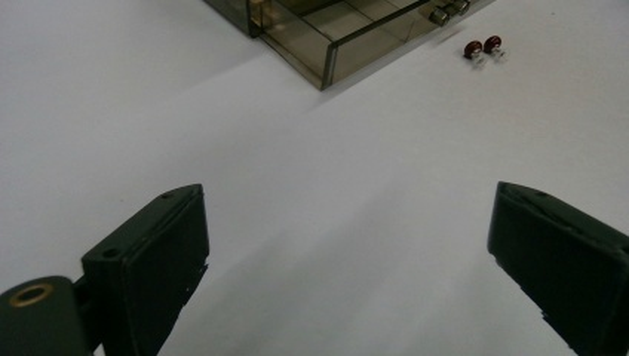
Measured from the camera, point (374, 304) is 12.5 cm away.
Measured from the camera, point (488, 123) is 18.5 cm away.
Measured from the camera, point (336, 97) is 18.8 cm away.
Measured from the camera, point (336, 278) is 12.9 cm away.
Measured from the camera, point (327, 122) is 17.6 cm away.
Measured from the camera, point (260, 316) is 11.9 cm away.
